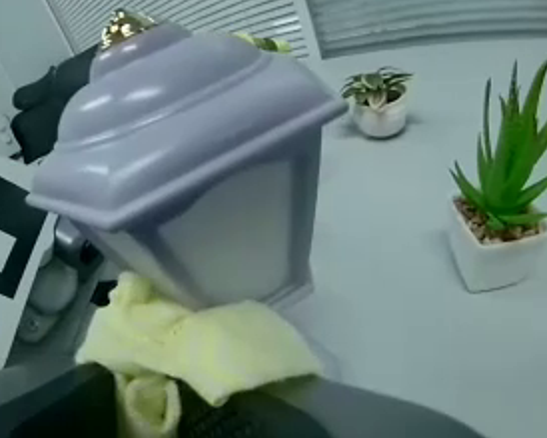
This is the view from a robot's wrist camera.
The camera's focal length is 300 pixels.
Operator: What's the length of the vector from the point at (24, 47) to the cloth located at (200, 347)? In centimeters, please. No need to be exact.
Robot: 210
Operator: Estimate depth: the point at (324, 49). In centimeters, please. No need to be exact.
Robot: 76
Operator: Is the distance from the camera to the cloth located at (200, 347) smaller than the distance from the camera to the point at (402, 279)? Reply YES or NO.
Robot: YES
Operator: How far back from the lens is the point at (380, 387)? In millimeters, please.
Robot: 170
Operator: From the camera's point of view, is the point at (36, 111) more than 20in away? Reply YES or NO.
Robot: YES
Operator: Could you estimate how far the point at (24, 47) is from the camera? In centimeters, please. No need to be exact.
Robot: 122
